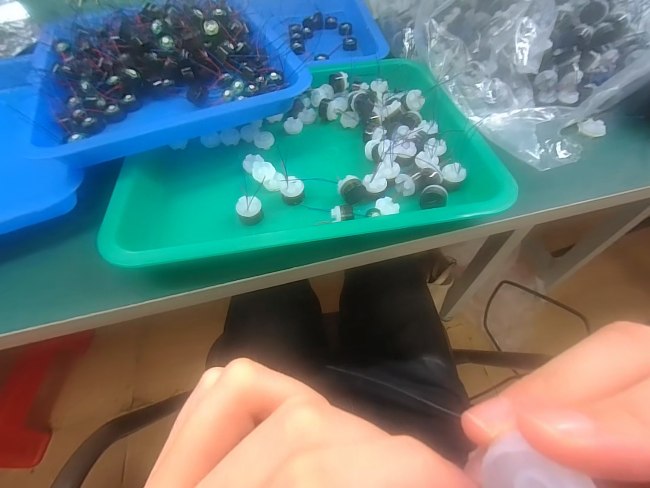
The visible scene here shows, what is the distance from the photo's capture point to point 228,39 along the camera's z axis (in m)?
0.350

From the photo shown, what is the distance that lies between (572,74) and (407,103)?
199 mm

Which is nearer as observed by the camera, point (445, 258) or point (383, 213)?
point (383, 213)

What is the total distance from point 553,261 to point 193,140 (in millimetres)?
983

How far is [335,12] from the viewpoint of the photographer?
0.493 meters

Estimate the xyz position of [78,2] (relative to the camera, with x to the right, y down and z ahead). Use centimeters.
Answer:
(-49.7, -48.6, 61.0)

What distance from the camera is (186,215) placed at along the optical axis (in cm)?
27.0

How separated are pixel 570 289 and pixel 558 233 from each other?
0.492 metres

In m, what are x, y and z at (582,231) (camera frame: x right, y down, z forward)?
(0.651, -0.032, 0.765)

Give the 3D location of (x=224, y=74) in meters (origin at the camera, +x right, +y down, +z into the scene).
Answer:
(-0.112, -0.189, 0.337)

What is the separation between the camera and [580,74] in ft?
1.144

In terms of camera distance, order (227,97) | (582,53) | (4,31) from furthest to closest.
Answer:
(4,31) > (582,53) > (227,97)

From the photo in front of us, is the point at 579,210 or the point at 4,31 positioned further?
the point at 4,31

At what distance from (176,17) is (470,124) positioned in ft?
1.138

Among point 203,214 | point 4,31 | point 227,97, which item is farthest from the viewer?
point 4,31

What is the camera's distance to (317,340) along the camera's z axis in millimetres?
541

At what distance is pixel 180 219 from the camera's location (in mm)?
266

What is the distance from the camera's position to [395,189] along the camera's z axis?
0.278m

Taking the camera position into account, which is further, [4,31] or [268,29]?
[4,31]

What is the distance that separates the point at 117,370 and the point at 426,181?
1.139 metres

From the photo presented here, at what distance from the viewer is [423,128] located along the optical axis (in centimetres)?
31.3

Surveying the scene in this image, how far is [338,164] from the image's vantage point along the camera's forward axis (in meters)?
0.312

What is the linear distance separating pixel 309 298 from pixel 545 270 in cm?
76.5
